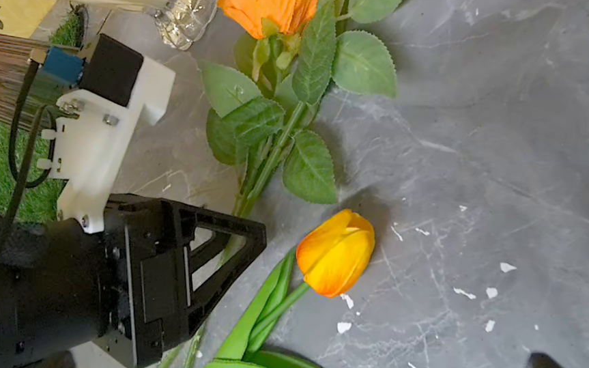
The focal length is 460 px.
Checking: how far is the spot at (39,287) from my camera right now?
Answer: ~20.6 cm
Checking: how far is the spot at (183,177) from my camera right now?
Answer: ~38.0 cm
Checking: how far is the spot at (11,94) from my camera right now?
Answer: ~43.6 cm
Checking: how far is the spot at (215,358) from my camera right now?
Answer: ~32.1 cm
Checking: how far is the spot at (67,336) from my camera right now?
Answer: ~21.8 cm
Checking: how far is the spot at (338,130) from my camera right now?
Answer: ~28.4 cm
